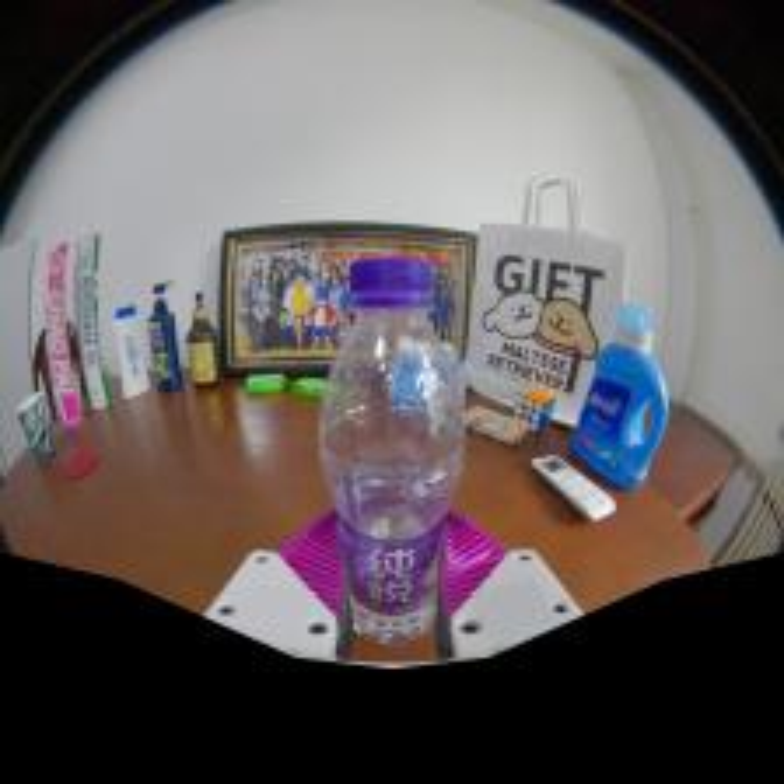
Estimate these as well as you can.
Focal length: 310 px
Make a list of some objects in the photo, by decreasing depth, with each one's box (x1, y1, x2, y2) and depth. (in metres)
1. framed group photo: [220, 224, 476, 374], 0.622 m
2. small green box: [245, 374, 287, 396], 0.565 m
3. small green box: [294, 378, 326, 399], 0.559 m
4. brown glass bottle: [186, 294, 220, 385], 0.551 m
5. dark blue pump bottle: [147, 280, 182, 392], 0.488 m
6. white gift bag: [466, 178, 626, 427], 0.470 m
7. rubik's cube: [514, 388, 556, 430], 0.465 m
8. white remote control: [532, 455, 616, 522], 0.353 m
9. blue detergent bottle: [570, 304, 668, 490], 0.340 m

